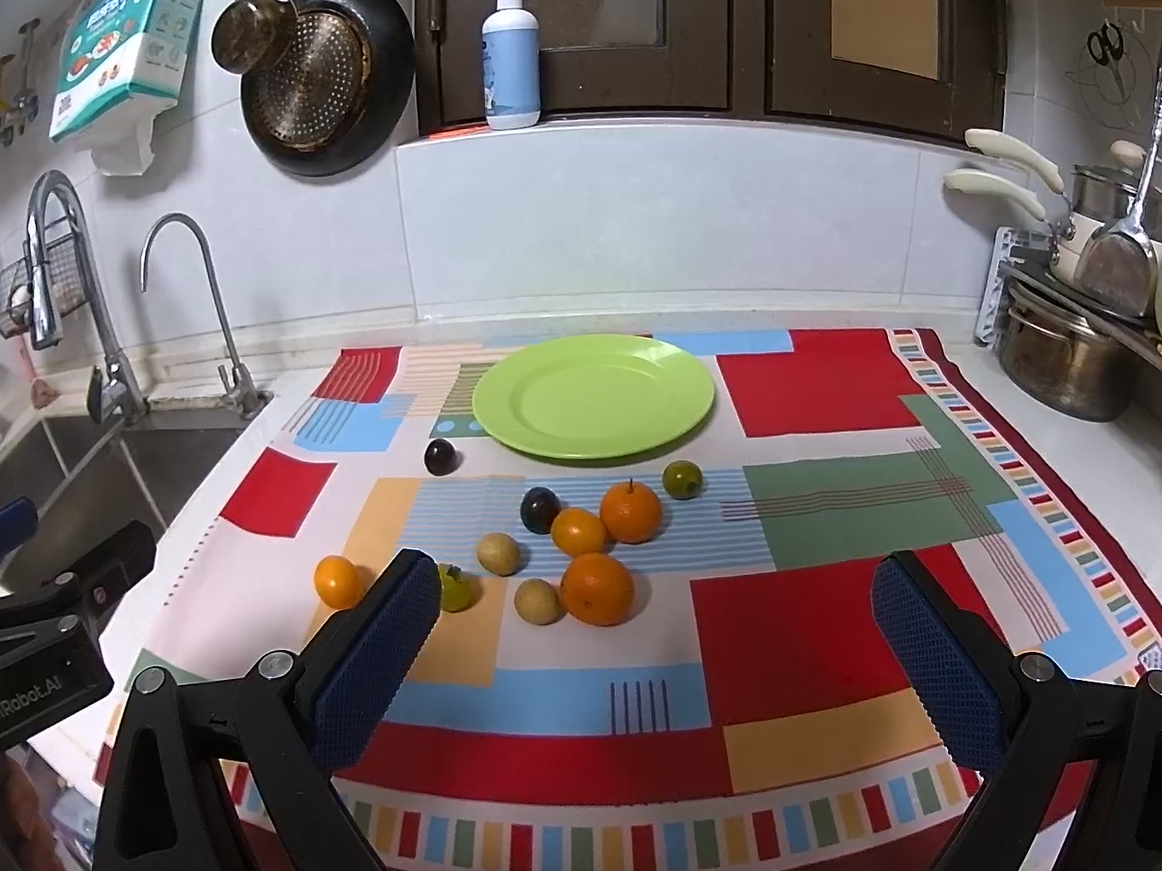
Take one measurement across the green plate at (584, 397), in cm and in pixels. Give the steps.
True span ~ 21.5 cm
Edge pixels: (473, 397), (713, 397)
Apparent span = 713 - 473 = 240 px
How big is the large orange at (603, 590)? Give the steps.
True span ~ 3.9 cm
Edge pixels: (560, 583), (633, 595)
Apparent span = sqrt((633 - 560)**2 + (595 - 583)**2) = 74 px
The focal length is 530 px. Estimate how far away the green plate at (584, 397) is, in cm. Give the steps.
Depth = focal length * true span / apparent span = 530 * 21.5 / 240 = 47.5 cm
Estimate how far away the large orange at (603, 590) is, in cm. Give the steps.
Depth = focal length * true span / apparent span = 530 * 3.9 / 74 = 27.9 cm
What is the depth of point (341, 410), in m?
0.46
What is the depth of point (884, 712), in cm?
21.6
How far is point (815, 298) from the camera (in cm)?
58.8
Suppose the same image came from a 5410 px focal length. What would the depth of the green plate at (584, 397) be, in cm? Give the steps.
Depth = focal length * true span / apparent span = 5410 * 21.5 / 240 = 484.6 cm
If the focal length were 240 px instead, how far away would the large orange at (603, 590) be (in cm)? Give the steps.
Depth = focal length * true span / apparent span = 240 * 3.9 / 74 = 12.6 cm
